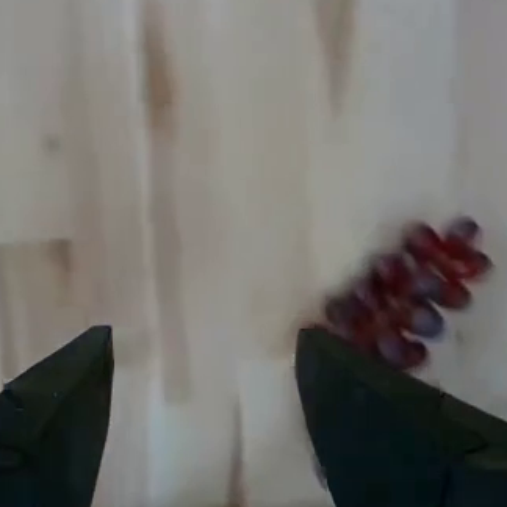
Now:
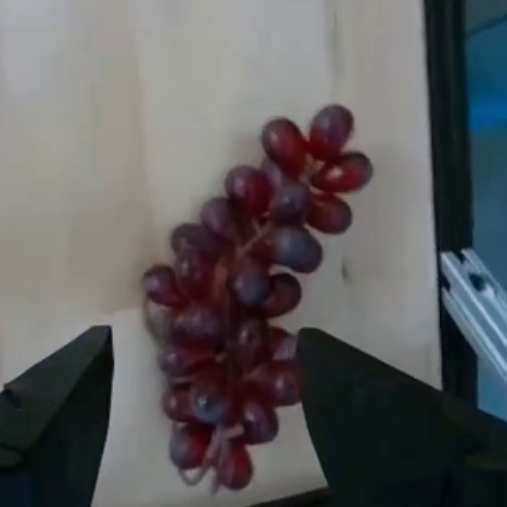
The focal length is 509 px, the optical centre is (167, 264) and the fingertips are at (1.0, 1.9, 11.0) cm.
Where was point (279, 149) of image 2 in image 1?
[418, 248]
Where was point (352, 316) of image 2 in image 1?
[461, 372]
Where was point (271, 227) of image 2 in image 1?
[406, 304]
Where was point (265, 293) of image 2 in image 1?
[400, 354]
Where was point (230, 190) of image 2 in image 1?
[375, 273]
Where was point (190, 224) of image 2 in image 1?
[342, 296]
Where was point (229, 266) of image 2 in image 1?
[371, 331]
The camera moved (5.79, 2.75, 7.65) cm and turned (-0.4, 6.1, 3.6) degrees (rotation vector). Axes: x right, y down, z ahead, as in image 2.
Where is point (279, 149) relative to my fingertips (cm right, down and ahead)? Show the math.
In image 1: (418, 248)
Lens distortion: small
Without the rotation = (418, 248) rotated by (0.4, -6.1, -3.6) degrees = (352, 232)
Shift in y = 232 - 149 = 83 px
Pixels from centre = 232 - 264 = -32 px
Depth = (focal length × move down - pixels from centre × move ahead) / shift = (509 × 2.75 - (-32) × 7.65) / 83 = (1399.75 - (-244.8)) / 83 = 1644.55 / 83 = 19.8 cm
Right of the camera = (x - centre x) × depth / focal length = (279 - 167) × 19.8 / 509 = 4.4 cm
Down from the camera = (y - centre y) × depth / focal length = (149 - 264) × 19.8 / 509 = -4.5 cm
From the fingertips = (right, down, depth) - fingertips = (4.4, -4.5, 19.8) - (1.0, 1.9, 11.0) = (3.4, -6.4, 8.8) cm
If I closed now, would that point be between the fingertips? no
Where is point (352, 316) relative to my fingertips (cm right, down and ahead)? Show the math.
In image 1: (461, 372)
Lens distortion: small
Without the rotation = (461, 372) rotated by (0.4, -6.1, -3.6) degrees = (398, 347)
Shift in x = 398 - 352 = 46 px
Pixels from centre = 398 - 167 = 231 px
Depth = (focal length × move right - pixels from centre × move ahead) / shift = (509 × 5.79 - 231 × 7.65) / 46 = (2947.11 - 1767.15) / 46 = 1179.96 / 46 = 25.7 cm
Right of the camera = (x - centre x) × depth / focal length = (352 - 167) × 25.7 / 509 = 9.3 cm
Down from the camera = (y - centre y) × depth / focal length = (316 - 264) × 25.7 / 509 = 2.6 cm
From the fingertips = (right, down, depth) - fingertips = (9.3, 2.6, 25.7) - (1.0, 1.9, 11.0) = (8.3, 0.7, 14.7) cm
If I closed now, would that point be between the fingertips? no
